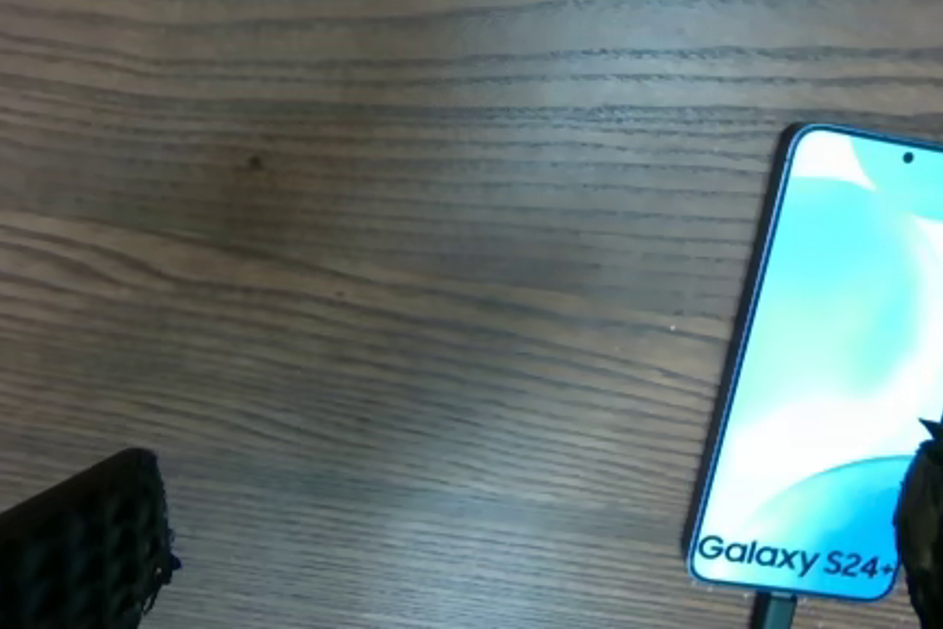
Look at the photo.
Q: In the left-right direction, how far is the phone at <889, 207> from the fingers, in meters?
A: Around 0.118m right.
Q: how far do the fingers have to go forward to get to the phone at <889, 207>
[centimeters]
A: Approximately 13.0cm.
